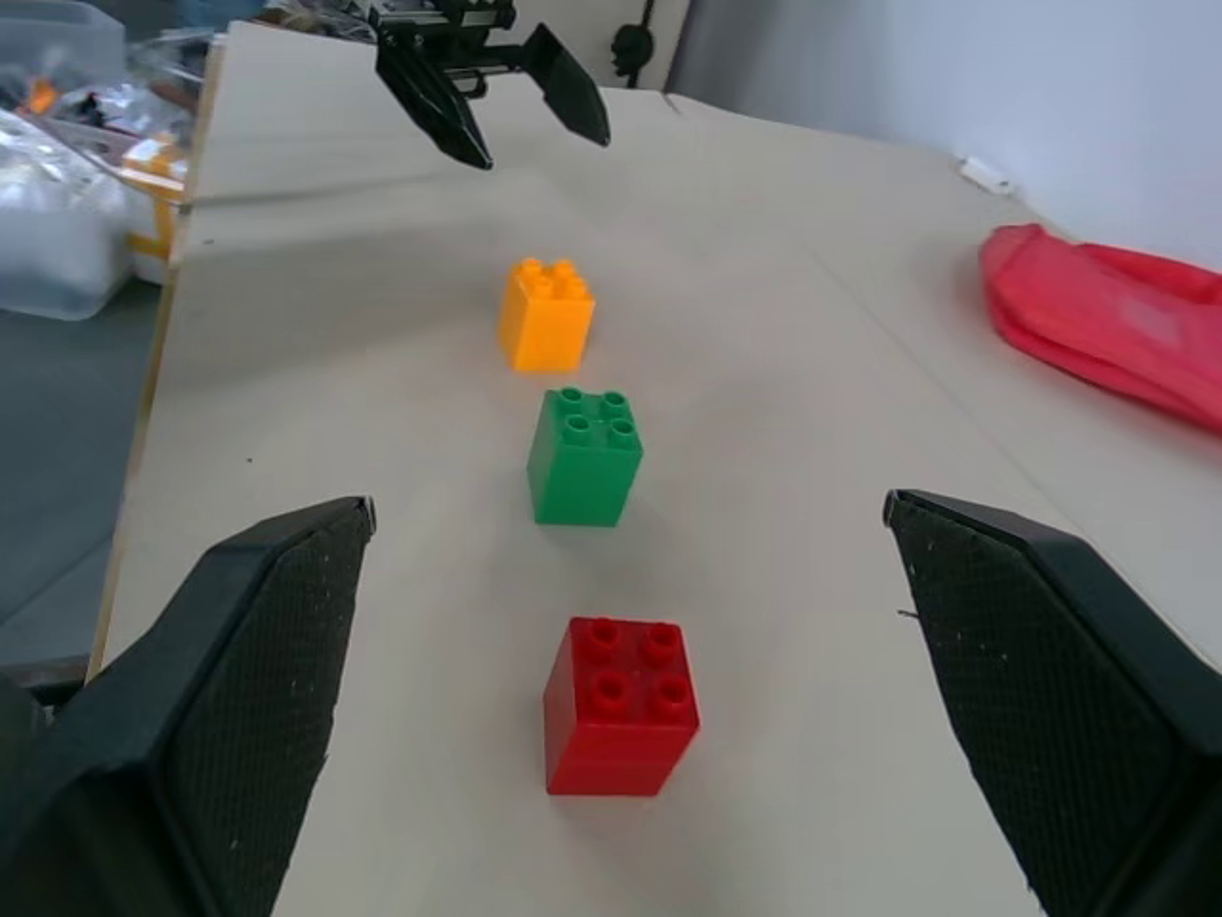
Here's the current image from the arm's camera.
Q: Looking from the bottom of the picture upward, is the red cube at (621,721) seen later than the orange-yellow cube at (548,304)?
A: No
Q: Moving straight from the camera at a steady speed, which of the orange-yellow cube at (548,304) or the red cube at (621,721) would be reached sooner?
A: The red cube
Q: Reading the picture downward from its upper edge, which comes last, the orange-yellow cube at (548,304) or the red cube at (621,721)?
A: The red cube
